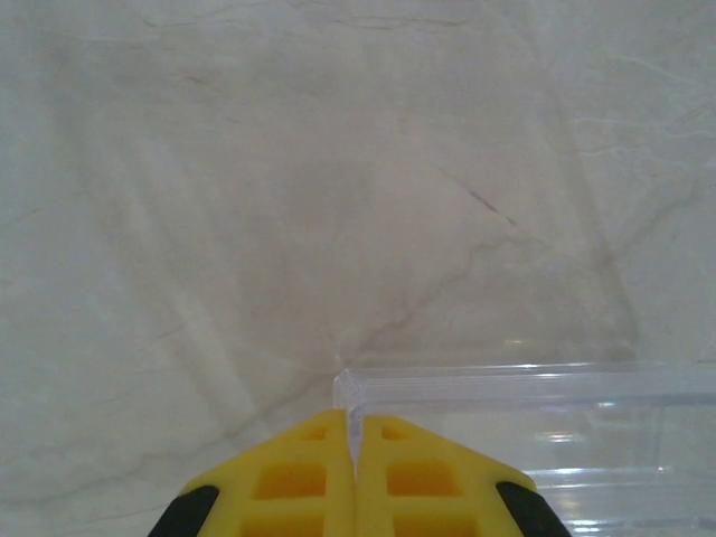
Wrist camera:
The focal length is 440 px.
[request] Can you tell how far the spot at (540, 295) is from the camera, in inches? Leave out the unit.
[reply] 5.5
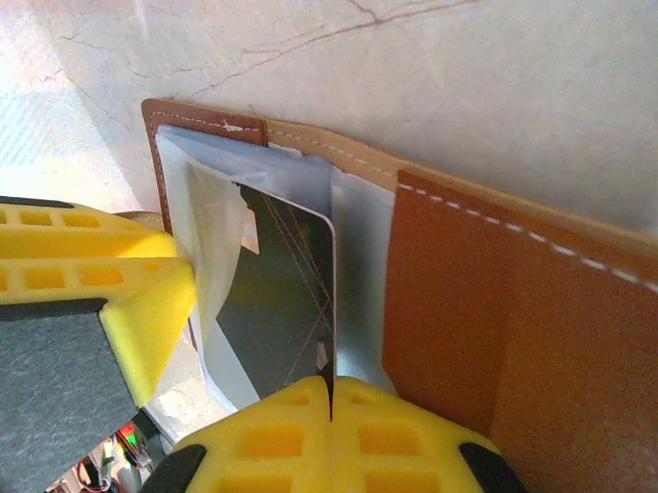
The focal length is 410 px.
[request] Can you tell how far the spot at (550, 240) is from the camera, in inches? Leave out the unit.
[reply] 2.1
